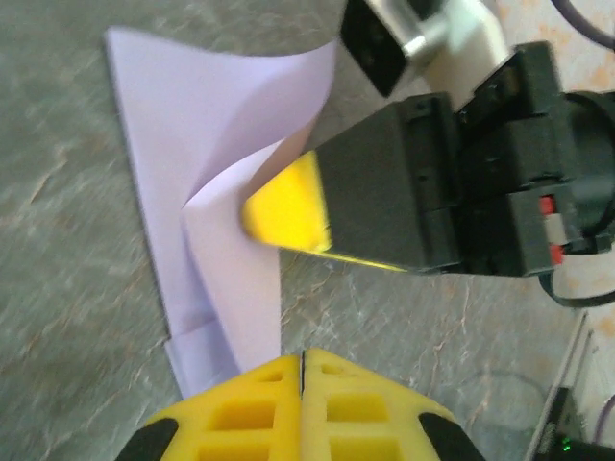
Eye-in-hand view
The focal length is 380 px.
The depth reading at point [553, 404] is thirty-nine centimetres.
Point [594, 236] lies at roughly fourteen centimetres from the camera.
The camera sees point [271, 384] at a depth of seven centimetres.
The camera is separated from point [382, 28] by fifteen centimetres.
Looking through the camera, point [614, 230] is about fourteen centimetres away.
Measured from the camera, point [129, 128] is twelve centimetres away.
